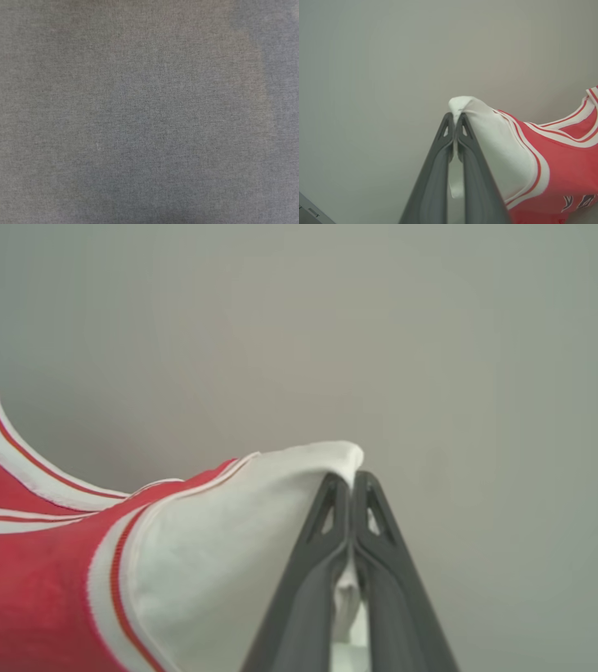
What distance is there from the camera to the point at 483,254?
26.1 centimetres

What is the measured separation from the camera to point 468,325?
0.274 metres

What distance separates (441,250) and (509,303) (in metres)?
0.060

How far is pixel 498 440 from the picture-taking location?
0.951 ft

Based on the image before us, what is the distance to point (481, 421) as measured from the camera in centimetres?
29.0

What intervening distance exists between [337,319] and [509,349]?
0.129m

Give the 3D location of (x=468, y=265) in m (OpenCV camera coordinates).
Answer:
(0.117, -0.127, 0.266)

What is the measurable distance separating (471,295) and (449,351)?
4.1 cm

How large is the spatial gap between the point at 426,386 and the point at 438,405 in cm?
1.7

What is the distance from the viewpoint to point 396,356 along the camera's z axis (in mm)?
301

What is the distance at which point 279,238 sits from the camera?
30.5 centimetres

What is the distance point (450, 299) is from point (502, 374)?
2.56 inches

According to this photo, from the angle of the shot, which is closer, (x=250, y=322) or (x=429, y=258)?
(x=429, y=258)

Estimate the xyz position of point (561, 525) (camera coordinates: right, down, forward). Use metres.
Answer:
(0.204, 0.060, 0.293)

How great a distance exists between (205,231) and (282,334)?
0.100m

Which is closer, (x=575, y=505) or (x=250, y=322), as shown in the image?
(x=575, y=505)

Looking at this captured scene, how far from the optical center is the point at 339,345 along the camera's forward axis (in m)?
0.316

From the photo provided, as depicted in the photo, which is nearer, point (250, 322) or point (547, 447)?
point (547, 447)

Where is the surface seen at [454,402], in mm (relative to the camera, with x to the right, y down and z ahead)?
(118, -35, 294)

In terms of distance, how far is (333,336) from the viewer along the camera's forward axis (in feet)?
1.033

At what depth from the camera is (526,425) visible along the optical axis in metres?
0.278
